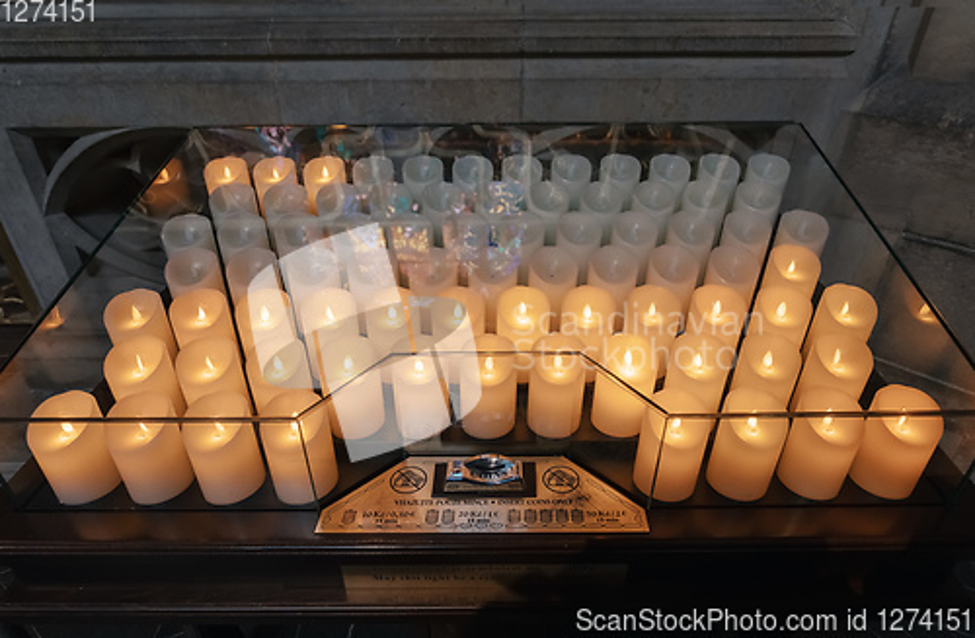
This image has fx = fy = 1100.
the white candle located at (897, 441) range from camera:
102.3 cm.
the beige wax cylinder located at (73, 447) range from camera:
103.2 cm.
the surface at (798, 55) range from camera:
139.0 cm.
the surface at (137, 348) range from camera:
112.6 cm.
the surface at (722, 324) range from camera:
115.9 cm.
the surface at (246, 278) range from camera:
120.8 cm.
